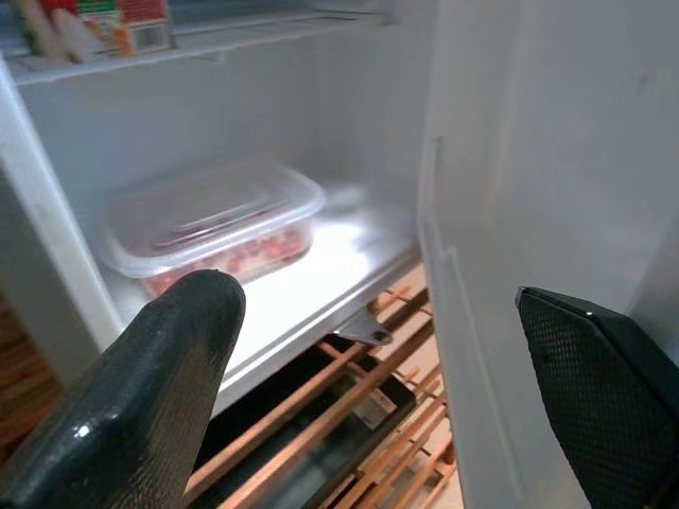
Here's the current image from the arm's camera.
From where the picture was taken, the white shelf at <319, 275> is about 39.8 centimeters away.
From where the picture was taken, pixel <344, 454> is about 45.0 centimeters away.
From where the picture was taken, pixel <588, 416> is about 7.5 centimeters away.
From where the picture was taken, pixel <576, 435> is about 7.8 centimeters away.
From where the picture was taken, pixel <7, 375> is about 34.4 centimeters away.
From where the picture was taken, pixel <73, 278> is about 19.7 centimeters away.
